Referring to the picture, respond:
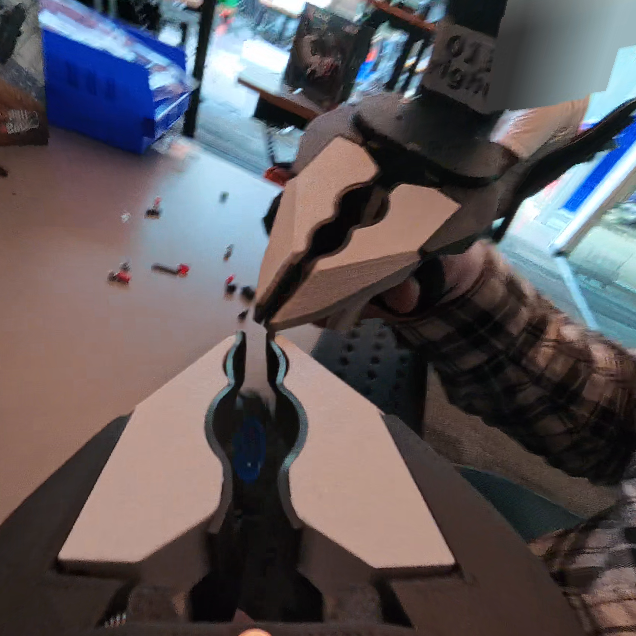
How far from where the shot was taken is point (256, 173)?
284.7cm

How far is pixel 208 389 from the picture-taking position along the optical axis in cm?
9.9

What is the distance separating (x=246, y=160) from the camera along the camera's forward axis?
2.92m

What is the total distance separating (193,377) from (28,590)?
0.06m

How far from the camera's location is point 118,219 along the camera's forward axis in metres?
0.40

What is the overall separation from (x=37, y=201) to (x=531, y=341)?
0.44 m

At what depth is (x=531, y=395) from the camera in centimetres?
32.0

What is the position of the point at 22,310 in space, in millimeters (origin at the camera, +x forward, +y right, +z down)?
(255, -207, -5)

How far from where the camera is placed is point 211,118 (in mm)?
3333

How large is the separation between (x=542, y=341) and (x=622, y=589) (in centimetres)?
16.1

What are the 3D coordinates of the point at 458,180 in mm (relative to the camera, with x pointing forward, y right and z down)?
(196, 58, -56)

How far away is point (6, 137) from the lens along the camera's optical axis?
0.42 meters

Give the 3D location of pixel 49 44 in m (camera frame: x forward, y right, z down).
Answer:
(0.464, -0.307, -0.304)

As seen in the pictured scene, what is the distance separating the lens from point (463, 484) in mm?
78

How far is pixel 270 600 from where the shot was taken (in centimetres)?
15.9
